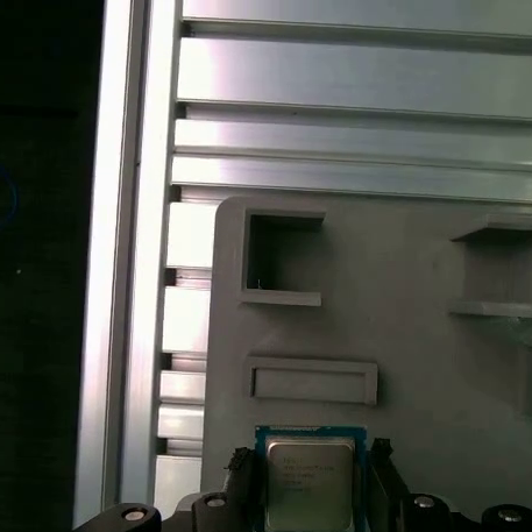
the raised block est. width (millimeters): 19
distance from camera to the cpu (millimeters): 140
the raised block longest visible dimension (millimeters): 57
